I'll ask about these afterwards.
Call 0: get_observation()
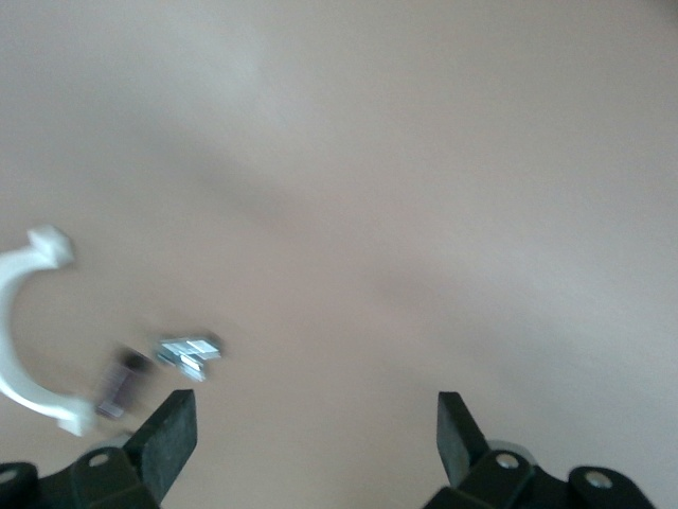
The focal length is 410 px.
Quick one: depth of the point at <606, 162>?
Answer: 0.356 m.
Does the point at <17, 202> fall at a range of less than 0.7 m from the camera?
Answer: Yes.
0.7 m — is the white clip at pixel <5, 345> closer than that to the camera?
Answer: Yes.
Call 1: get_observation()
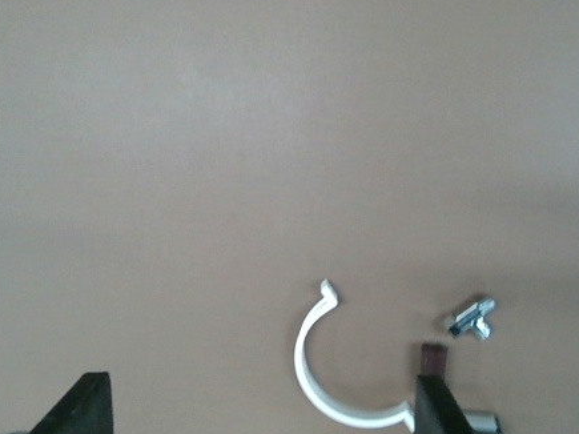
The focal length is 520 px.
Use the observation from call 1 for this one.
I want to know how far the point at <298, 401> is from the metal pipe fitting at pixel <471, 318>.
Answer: 0.233 m.
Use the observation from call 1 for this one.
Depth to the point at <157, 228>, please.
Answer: 0.638 m.
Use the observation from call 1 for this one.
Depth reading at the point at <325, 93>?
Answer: 0.580 m.
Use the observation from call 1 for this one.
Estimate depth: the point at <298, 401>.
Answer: 0.639 m.
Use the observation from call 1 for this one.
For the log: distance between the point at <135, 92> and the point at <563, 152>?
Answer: 0.492 m.
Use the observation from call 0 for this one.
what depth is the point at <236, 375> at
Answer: 0.409 m.
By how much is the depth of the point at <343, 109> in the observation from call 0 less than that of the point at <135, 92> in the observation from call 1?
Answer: 0.257 m.
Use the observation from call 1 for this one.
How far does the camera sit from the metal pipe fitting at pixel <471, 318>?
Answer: 0.572 m.
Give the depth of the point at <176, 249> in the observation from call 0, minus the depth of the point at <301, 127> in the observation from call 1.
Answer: -0.200 m.
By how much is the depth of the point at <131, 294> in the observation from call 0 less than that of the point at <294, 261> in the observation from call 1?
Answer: 0.214 m.
